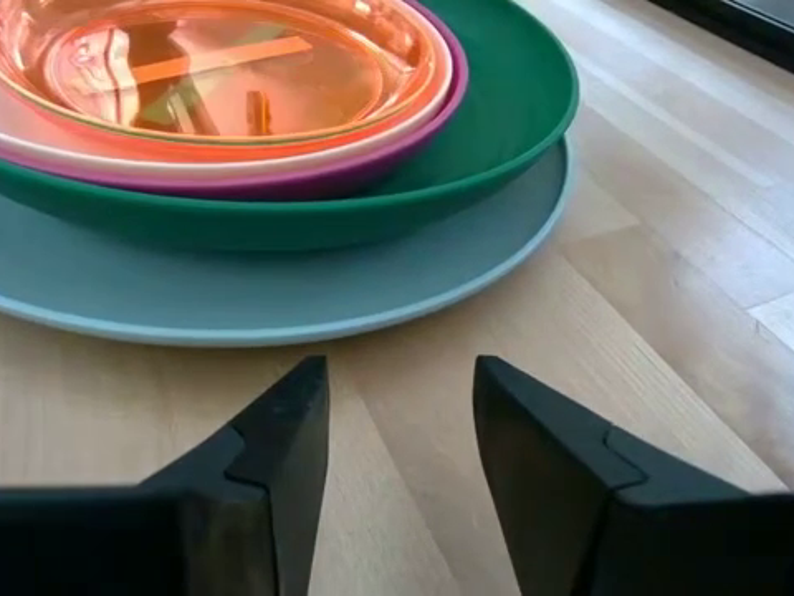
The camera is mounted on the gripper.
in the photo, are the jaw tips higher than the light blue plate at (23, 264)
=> No.
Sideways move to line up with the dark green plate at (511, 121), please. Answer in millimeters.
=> Close to 52 mm right.
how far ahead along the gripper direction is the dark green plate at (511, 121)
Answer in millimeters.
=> Around 125 mm forward.
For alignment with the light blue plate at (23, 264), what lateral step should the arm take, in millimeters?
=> From here, 102 mm left.
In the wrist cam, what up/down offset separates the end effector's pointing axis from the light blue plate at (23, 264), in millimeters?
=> Target offset 13 mm up.
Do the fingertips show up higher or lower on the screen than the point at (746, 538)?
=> The fingertips are higher in the frame.
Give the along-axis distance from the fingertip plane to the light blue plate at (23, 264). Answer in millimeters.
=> Around 45 mm forward.
